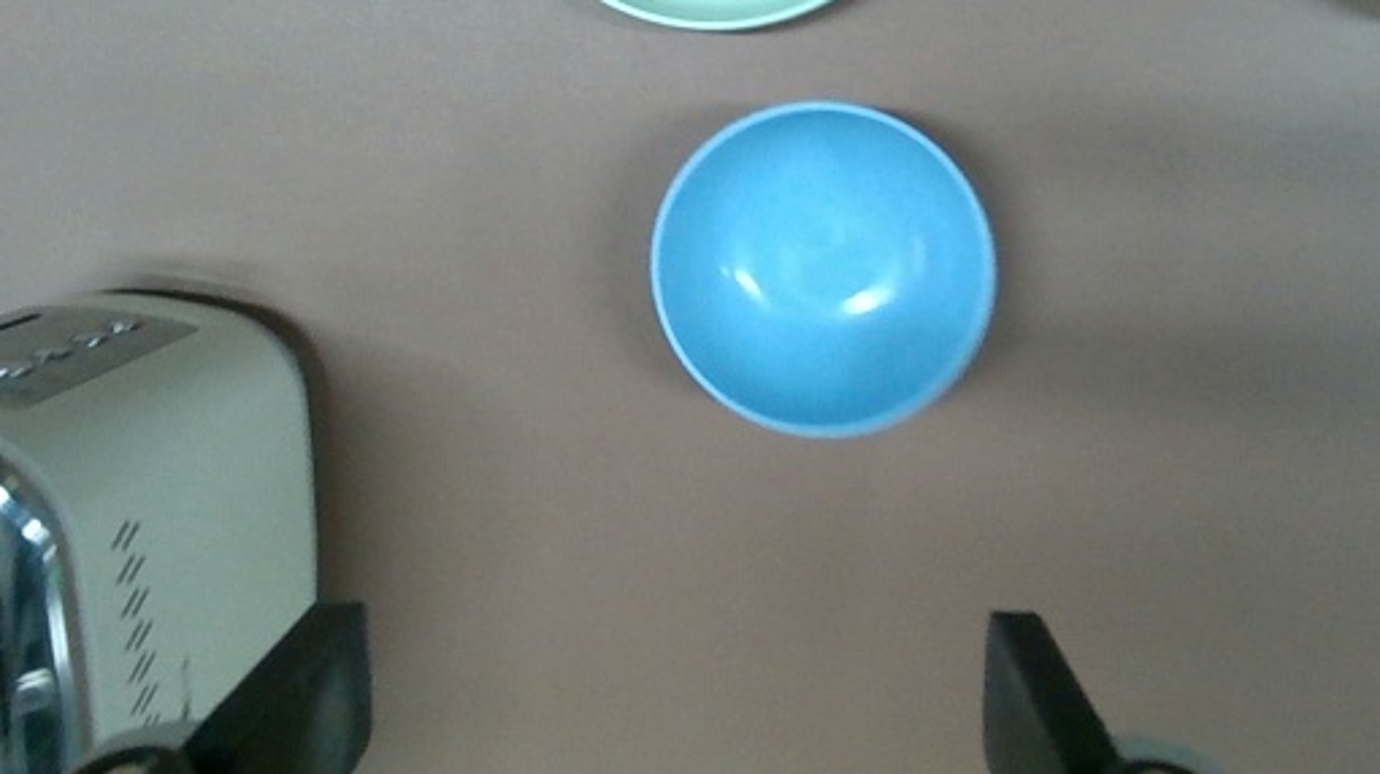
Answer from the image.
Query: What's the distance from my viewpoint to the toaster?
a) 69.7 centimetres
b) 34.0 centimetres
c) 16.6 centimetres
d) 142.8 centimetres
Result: b)
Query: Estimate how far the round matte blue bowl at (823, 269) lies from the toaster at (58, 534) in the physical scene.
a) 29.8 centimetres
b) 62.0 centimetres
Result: a)
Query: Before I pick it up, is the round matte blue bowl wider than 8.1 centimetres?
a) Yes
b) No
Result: a)
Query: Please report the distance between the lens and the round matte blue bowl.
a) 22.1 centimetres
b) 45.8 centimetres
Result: b)
